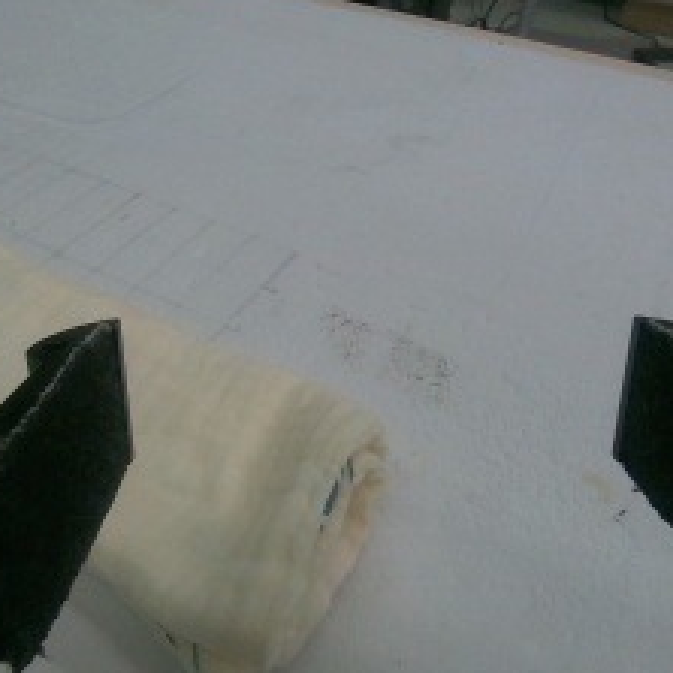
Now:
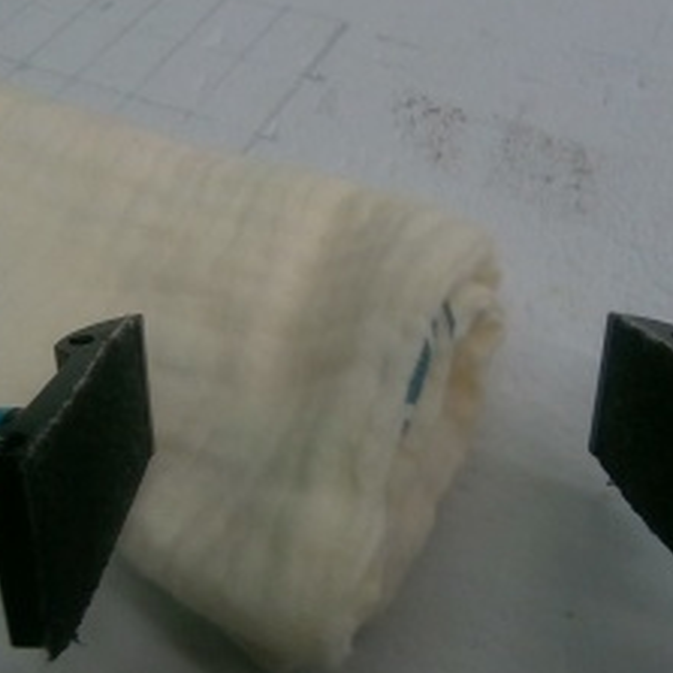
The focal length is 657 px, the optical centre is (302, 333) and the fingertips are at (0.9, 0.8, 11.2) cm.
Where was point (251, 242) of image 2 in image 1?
[230, 408]
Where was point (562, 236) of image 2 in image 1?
[424, 418]
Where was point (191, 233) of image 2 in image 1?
[192, 399]
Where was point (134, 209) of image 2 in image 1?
[151, 377]
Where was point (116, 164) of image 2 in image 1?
[144, 344]
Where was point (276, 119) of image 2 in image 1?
[239, 316]
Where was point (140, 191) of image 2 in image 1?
[157, 365]
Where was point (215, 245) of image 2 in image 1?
[207, 408]
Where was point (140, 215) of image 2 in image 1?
[155, 381]
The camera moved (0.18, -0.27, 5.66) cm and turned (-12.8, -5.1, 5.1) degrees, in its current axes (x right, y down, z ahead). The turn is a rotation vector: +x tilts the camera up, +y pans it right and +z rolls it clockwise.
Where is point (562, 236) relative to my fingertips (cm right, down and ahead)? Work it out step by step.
In image 1: (424, 418)
Lens distortion: small
With the camera's turn undone = (424, 418) rotated by (12.8, 5.1, -5.1) degrees = (486, 257)
Shift in x = 486 - 562 = -76 px
Pixels from centre = 486 - 302 = 184 px
Depth = (focal length * move right - pixels from centre * move ahead) / shift = (657 * 0.18 - 184 * 5.66) / (-76) = (118.26 - 1041.44) / (-76) = -923.18 / (-76) = 12.1 cm
Right of the camera = (x - centre x) * depth / focal length = (562 - 302) * 12.1 / 657 = 4.8 cm
Down from the camera = (y - centre y) * depth / focal length = (236 - 333) * 12.1 / 657 = -1.8 cm
Offset = (right, down, depth) - fingertips = (4.8, -1.8, 12.1) - (0.9, 0.8, 11.2) = (3.9, -2.6, 0.9) cm
Is that point where the fingertips would close? no
